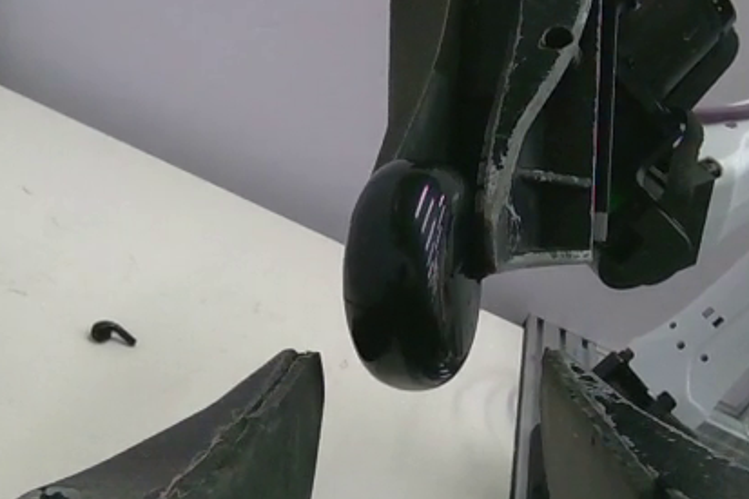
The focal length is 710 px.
The actual length of the glossy black earbud located at 412,300 is close to four centimetres.
The glossy black earbud located at 412,300 appears at a camera distance of thirteen centimetres.
